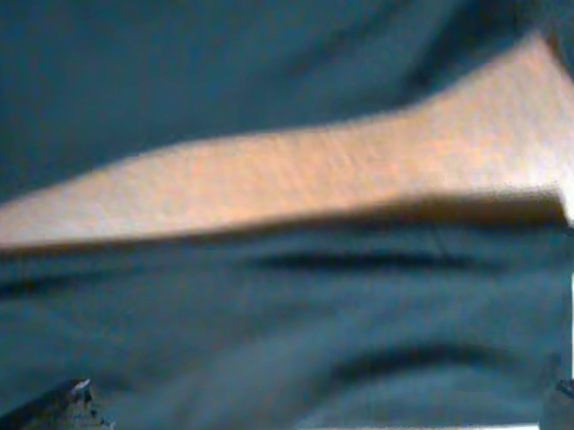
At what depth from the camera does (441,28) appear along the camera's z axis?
0.211 meters

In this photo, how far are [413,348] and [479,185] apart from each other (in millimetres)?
95

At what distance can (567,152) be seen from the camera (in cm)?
21.5

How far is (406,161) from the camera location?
23.2cm

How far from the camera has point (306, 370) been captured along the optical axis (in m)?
0.269

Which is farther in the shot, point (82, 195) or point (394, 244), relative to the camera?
point (82, 195)

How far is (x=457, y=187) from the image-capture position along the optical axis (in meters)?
0.230

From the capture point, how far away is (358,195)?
24.2cm

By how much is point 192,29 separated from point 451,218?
15.7 centimetres

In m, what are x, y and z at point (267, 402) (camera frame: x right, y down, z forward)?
(-0.011, 0.111, 0.279)

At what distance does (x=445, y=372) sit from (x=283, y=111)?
0.164 meters

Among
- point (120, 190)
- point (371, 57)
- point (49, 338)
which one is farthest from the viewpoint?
point (49, 338)

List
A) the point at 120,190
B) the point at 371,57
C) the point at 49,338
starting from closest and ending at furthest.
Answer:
the point at 371,57 < the point at 120,190 < the point at 49,338

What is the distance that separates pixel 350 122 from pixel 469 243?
3.27 inches

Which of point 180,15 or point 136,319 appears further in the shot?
point 136,319

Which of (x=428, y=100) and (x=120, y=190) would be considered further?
(x=120, y=190)

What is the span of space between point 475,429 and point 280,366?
0.119 meters

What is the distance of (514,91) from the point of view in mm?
213

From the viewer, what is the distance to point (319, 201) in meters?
0.247

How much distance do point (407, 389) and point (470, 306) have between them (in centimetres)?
6.1

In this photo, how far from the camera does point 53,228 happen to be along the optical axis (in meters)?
0.285

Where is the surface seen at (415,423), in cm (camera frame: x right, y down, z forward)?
(7.5, 12.2, 26.7)

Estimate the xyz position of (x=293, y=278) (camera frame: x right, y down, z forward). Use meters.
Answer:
(0.004, 0.034, 0.255)
